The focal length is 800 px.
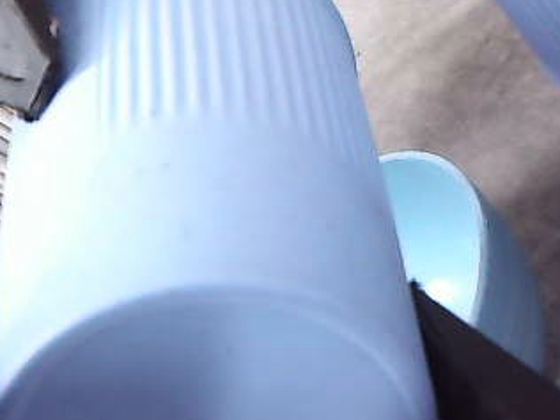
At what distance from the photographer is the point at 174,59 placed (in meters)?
0.114

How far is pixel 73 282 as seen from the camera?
0.297 feet

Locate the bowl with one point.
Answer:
(468, 261)

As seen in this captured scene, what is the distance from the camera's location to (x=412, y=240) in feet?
0.981

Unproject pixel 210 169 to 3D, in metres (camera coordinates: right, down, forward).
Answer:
(-0.009, -0.005, 0.098)

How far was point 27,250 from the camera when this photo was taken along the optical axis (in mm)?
99

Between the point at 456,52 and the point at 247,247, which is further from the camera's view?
the point at 456,52

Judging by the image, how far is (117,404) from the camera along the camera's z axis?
93mm

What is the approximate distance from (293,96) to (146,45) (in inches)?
0.94

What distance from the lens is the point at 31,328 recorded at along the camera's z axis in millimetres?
90

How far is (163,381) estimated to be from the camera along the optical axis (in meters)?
0.093

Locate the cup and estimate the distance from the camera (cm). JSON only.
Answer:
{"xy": [202, 314], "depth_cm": 9.1}

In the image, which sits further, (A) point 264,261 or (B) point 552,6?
(B) point 552,6

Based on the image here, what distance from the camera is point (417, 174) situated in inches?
10.81

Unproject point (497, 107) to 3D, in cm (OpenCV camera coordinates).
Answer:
(9.1, -4.4, 34.5)

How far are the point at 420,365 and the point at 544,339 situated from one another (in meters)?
0.167

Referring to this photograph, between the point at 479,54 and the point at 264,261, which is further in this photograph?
the point at 479,54

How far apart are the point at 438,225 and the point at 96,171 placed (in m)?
0.203

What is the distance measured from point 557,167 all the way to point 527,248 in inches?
1.31
